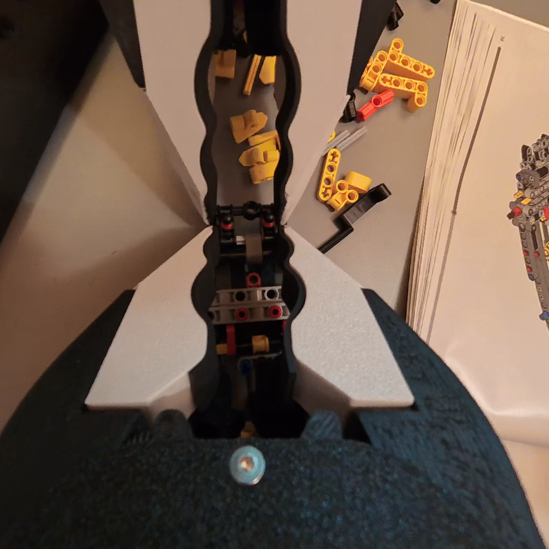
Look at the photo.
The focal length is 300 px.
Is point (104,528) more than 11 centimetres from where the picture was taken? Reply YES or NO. NO
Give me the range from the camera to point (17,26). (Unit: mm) Point (17,26) has a depth from the camera of 124 millimetres.
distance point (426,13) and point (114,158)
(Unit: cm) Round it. As the crow flies, point (426,13) to point (114,158) is 22 centimetres.
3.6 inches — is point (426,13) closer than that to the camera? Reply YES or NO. NO
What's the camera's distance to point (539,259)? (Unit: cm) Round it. From the viewpoint of this photo, point (539,259) is 20 centimetres away.
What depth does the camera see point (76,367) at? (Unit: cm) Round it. Point (76,367) lies at roughly 7 centimetres from the camera.
